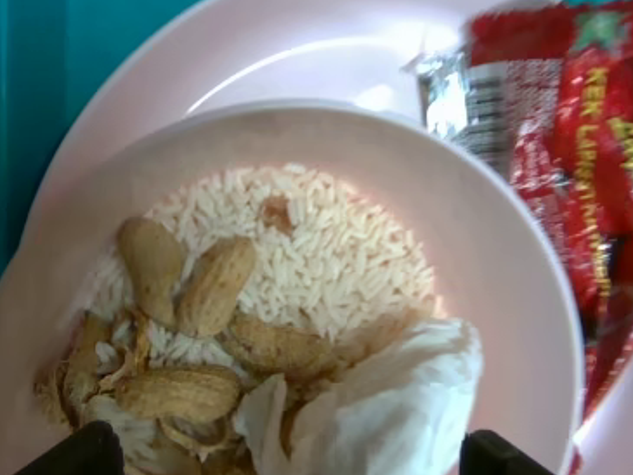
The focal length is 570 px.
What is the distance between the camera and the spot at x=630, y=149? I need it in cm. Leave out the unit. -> 13.2
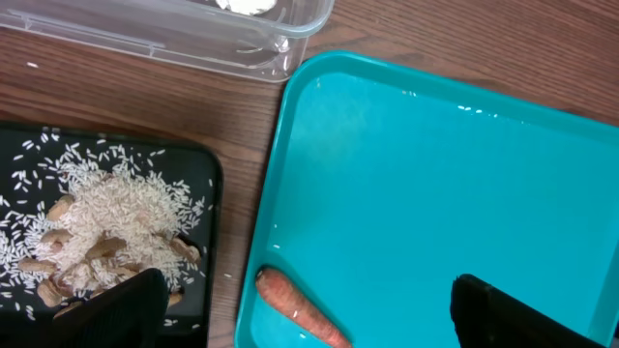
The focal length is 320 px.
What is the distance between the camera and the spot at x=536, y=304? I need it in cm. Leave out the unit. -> 34.3
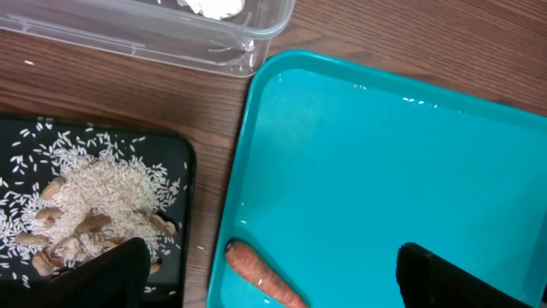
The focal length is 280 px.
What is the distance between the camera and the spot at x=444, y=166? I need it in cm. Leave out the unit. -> 31.7
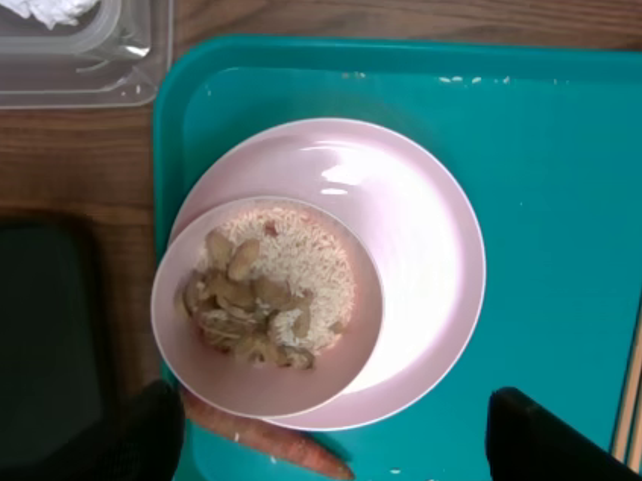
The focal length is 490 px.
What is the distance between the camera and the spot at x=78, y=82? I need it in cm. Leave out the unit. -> 27.4
